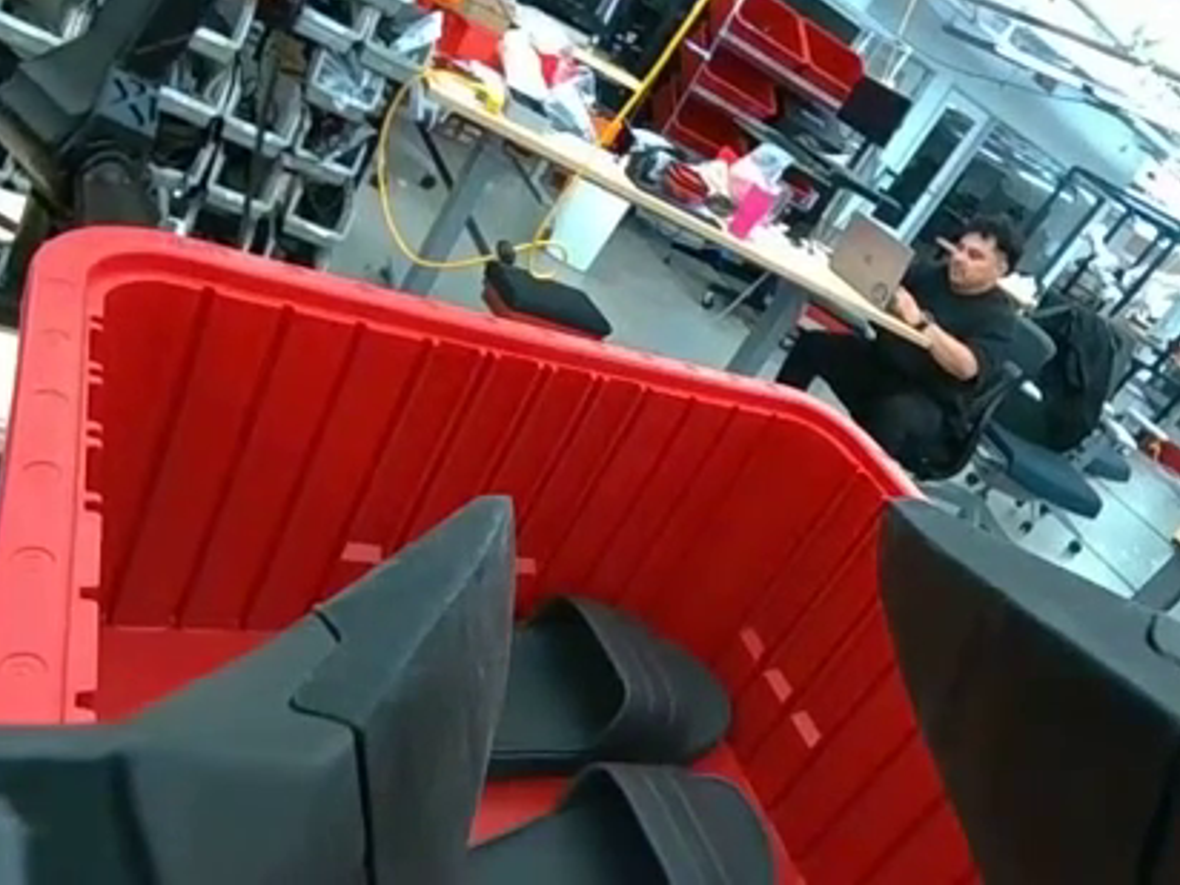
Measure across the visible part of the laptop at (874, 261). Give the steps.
Real span ≈ 22.3 cm
Edge pixels: (838, 241), (900, 277)
Apparent span = √((900 - 838)² + (277 - 241)²) = 72 px
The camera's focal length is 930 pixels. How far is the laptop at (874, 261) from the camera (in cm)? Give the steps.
Distance from the camera = focal length × real span / apparent span = 930 × 22.3 / 72 = 288.0 cm
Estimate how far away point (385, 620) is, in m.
0.072
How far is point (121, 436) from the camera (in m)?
0.386
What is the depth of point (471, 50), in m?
2.347
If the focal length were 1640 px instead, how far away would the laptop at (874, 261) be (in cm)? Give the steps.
Distance from the camera = focal length × real span / apparent span = 1640 × 22.3 / 72 = 507.9 cm
